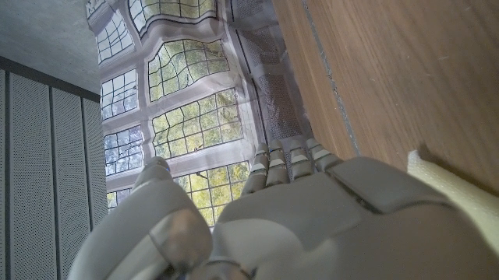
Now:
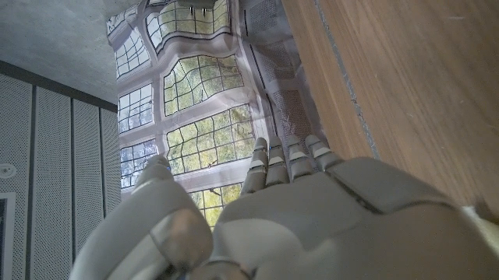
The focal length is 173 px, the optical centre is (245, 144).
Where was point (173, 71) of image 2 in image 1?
[158, 55]
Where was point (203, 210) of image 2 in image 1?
[189, 193]
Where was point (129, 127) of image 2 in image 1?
[112, 114]
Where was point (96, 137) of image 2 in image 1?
[78, 128]
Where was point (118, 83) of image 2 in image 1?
[101, 69]
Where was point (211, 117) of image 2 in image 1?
[197, 102]
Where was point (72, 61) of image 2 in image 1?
[50, 47]
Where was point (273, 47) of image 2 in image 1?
[258, 33]
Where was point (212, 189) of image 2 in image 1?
[198, 172]
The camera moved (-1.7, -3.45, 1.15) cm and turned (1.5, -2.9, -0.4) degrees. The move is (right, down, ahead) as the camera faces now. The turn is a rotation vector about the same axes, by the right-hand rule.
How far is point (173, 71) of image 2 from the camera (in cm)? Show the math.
Match in image 1: (158, 55)
Lens distortion: small, but non-square pixels can throw off triangulation
Depth: about 68.8 cm
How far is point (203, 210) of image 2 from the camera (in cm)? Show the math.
Match in image 1: (189, 193)
Lens distortion: small, but non-square pixels can throw off triangulation
Depth: about 57.0 cm
